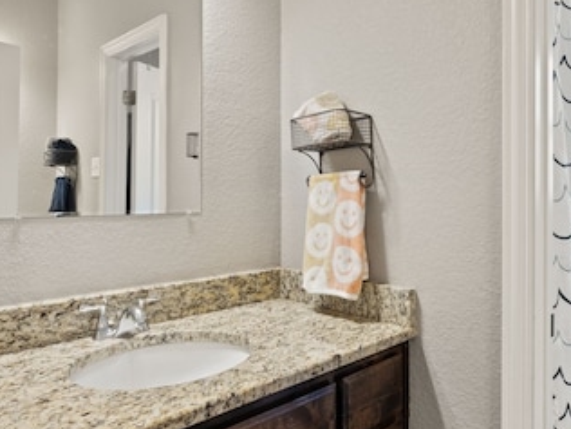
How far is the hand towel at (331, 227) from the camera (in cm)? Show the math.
Edge pixels: (337, 171), (337, 297)
Real span ~ 37.8 cm
Span in pixels = 297 - 171 = 126 px
Focal length ~ 500 px
Depth = focal length * real span / span in pixels = 500 * 37.8 / 126 = 150.0 cm
